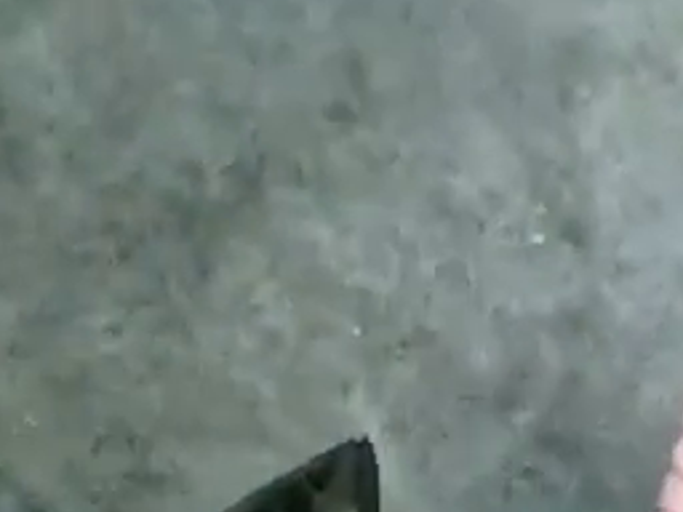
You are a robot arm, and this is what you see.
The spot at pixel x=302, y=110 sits 0.152 m from the camera.
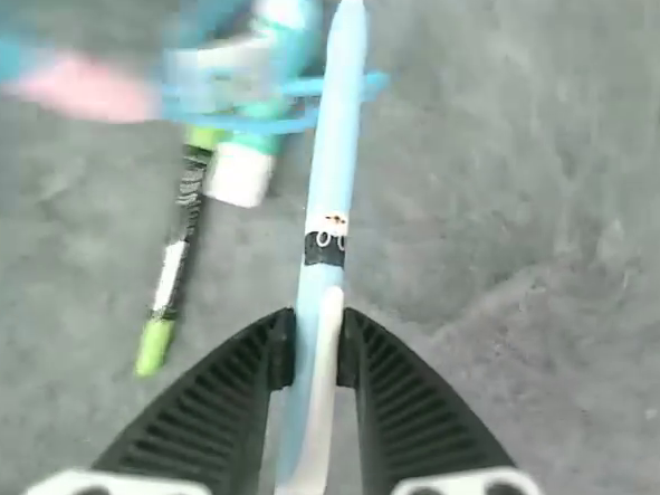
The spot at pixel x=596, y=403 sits 0.233 m from the camera.
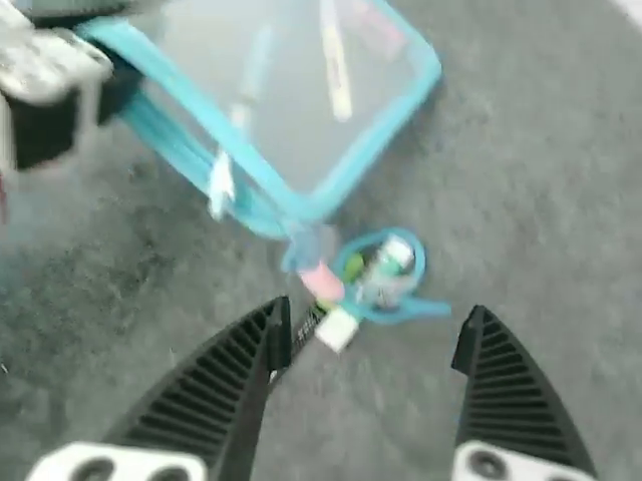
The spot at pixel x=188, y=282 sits 0.279 m from the camera.
